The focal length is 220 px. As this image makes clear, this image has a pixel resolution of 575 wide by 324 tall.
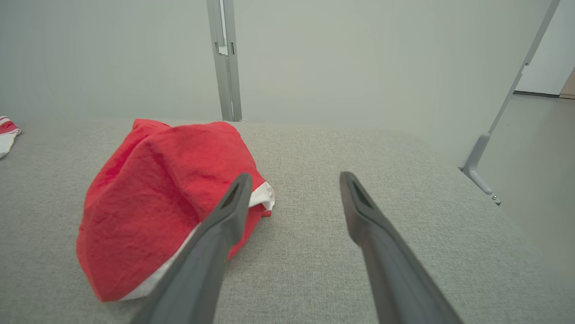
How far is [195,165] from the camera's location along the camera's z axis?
0.555 ft

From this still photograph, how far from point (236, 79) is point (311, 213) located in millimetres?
647

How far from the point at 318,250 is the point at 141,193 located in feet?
0.546

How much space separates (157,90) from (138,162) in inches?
30.41

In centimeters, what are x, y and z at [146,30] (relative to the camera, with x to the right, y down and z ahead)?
(-44.4, -41.4, 68.4)

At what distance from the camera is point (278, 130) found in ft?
1.525

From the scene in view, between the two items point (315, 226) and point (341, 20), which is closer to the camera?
point (315, 226)

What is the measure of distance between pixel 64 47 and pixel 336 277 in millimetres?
1068

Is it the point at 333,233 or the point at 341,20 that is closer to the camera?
the point at 333,233

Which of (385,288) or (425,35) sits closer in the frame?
(385,288)

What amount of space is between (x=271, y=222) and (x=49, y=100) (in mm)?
1095

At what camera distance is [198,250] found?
67mm

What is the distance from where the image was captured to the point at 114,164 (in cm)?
16.3

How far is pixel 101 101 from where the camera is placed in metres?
0.805

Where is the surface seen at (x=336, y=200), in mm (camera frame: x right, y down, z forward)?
(64, 50, 284)

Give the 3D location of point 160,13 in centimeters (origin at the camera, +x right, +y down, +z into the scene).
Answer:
(-38.7, -45.2, 66.0)

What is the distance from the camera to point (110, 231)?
14.7 centimetres

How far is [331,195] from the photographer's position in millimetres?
291

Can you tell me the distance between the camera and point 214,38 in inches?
27.37

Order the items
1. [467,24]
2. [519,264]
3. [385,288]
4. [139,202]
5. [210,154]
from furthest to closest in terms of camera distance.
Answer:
[467,24]
[519,264]
[210,154]
[139,202]
[385,288]

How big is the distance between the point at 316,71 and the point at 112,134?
0.603 m

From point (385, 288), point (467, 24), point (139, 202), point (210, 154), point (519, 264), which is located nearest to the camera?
point (385, 288)

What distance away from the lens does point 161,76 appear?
2.486ft
